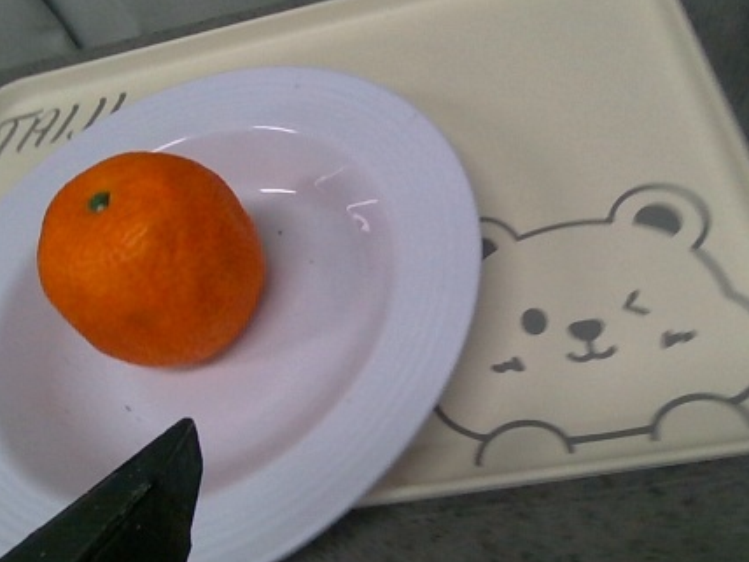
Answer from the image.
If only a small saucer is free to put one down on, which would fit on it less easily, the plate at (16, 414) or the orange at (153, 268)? the plate
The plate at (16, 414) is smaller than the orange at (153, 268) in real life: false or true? false
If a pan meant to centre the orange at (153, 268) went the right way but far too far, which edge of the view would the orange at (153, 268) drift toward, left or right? right
